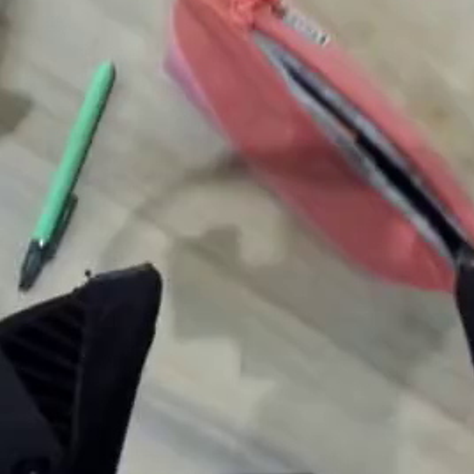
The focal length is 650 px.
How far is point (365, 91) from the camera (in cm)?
32.6
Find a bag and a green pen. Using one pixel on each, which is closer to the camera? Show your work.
Bag: pixel (338, 152), depth ≈ 31.7 cm
Green pen: pixel (55, 216), depth ≈ 38.0 cm
Compare the depths: 31.7 < 38.0
Closer to the camera: bag
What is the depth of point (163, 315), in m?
0.404
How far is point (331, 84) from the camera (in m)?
0.309
